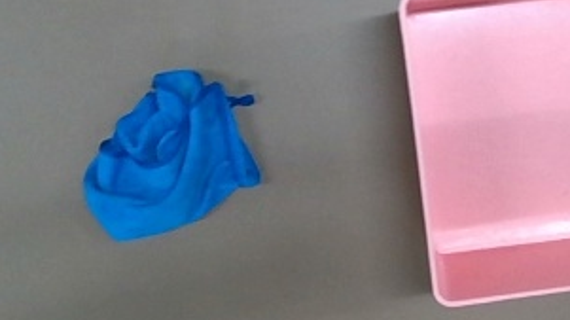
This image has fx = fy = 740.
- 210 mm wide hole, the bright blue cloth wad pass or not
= yes
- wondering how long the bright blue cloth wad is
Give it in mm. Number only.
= 168
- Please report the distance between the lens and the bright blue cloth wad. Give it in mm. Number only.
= 622
